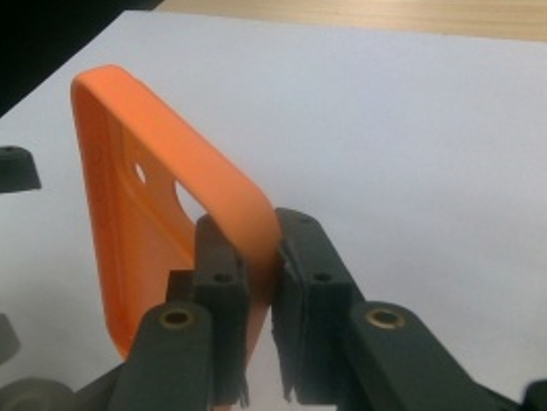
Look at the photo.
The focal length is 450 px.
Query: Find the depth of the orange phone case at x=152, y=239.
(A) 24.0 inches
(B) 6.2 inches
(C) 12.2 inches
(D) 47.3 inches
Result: (B) 6.2 inches
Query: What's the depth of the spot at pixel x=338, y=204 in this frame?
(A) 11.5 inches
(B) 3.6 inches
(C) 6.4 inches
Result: (A) 11.5 inches
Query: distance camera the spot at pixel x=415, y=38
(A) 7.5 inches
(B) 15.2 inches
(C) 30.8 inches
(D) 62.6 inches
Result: (B) 15.2 inches
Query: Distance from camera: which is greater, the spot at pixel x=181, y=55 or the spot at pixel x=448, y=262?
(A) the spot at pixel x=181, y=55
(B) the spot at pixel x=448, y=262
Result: (A) the spot at pixel x=181, y=55
